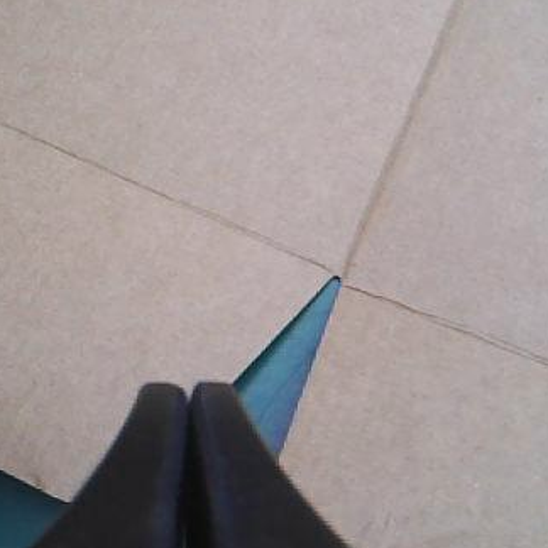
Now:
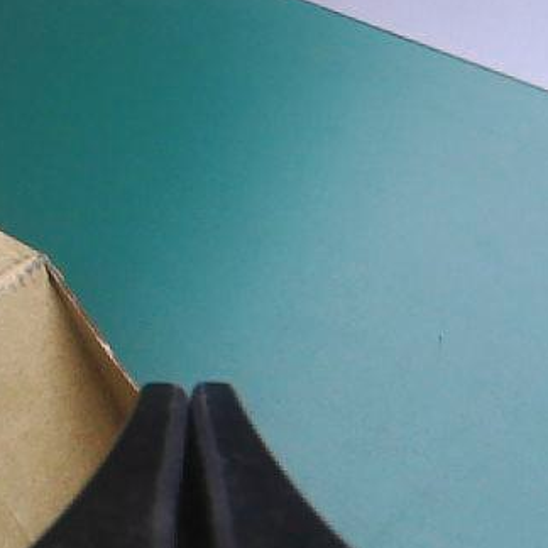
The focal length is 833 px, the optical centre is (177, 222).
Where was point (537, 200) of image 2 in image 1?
out of view
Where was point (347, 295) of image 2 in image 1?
out of view
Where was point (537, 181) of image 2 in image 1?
out of view
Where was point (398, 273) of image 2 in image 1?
out of view
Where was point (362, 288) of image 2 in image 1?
out of view
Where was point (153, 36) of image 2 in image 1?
out of view
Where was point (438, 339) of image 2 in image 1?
out of view
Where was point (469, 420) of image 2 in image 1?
out of view
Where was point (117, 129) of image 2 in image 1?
out of view
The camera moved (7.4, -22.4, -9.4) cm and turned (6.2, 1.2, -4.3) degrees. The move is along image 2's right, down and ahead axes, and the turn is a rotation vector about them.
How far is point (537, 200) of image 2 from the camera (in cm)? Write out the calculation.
Same point in image 1: out of view, so can't triangulate
Depth ≈ 53.2 cm
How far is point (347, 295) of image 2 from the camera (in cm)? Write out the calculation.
Same point in image 1: out of view, so can't triangulate
Depth ≈ 49.9 cm
